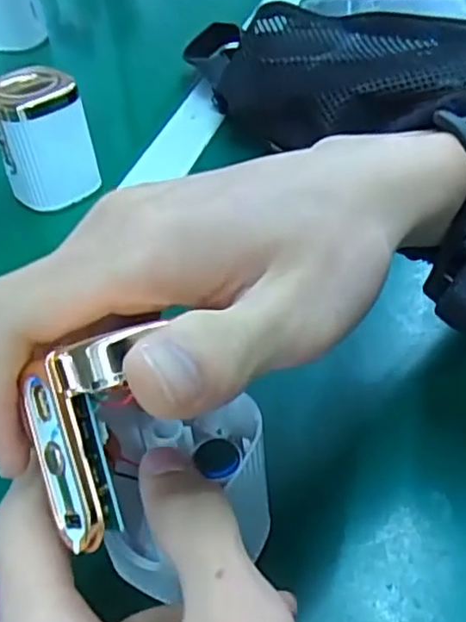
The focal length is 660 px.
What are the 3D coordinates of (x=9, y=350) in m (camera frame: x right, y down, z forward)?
(-0.056, 0.010, 0.165)

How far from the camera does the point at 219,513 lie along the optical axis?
0.555 feet

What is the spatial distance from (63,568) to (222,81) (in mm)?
420

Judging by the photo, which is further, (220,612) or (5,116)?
(5,116)

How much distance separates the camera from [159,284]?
16.8 centimetres

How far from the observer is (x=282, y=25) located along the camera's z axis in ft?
1.584

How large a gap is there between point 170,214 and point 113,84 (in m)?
0.865

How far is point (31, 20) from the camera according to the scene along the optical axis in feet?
2.149

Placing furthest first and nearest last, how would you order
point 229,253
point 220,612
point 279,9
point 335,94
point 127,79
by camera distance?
point 127,79, point 279,9, point 335,94, point 229,253, point 220,612

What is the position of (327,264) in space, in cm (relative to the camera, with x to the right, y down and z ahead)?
(2.6, -1.3, 18.0)

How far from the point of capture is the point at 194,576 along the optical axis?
0.514ft

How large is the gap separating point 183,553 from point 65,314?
0.217 ft

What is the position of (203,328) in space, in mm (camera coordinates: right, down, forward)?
(-7, 4, 150)

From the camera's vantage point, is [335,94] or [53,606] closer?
[53,606]

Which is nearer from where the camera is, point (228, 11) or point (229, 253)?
point (229, 253)

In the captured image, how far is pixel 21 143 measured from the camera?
0.416 metres

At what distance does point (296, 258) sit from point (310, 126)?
0.267 meters

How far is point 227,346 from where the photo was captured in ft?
0.492

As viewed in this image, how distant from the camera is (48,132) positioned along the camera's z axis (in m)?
0.419

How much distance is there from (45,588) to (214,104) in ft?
1.398

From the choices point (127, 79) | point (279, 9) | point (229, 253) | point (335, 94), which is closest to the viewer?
point (229, 253)

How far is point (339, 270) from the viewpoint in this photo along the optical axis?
7.17 inches

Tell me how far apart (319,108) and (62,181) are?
17.2cm
